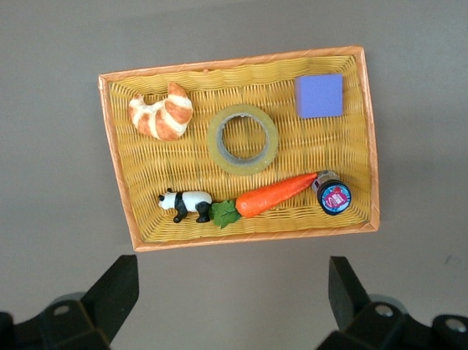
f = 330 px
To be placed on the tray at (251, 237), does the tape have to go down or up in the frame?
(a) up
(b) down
(b)
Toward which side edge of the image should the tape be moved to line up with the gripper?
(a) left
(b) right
(b)
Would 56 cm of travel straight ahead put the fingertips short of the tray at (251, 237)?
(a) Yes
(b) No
(b)
